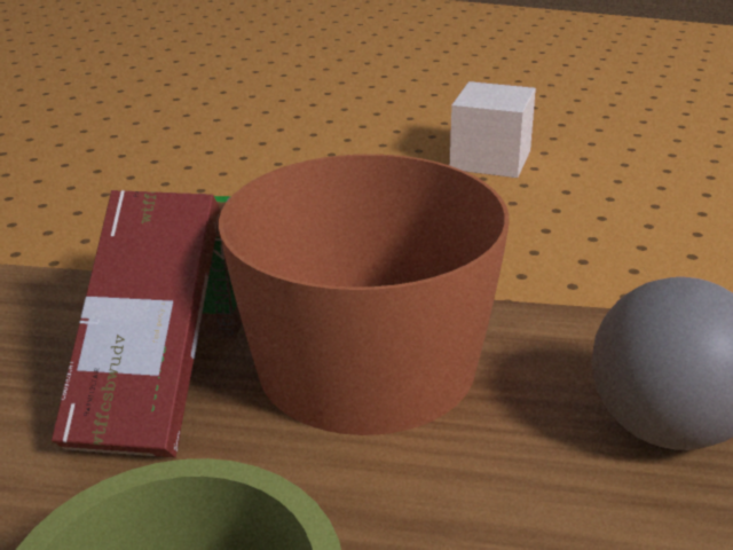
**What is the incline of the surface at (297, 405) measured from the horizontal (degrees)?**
81 degrees

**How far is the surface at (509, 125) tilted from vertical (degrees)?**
0 degrees

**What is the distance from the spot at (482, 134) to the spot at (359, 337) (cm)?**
25.9 cm

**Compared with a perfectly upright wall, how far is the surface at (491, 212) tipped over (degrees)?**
5 degrees

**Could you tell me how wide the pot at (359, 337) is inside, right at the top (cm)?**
11.0 cm

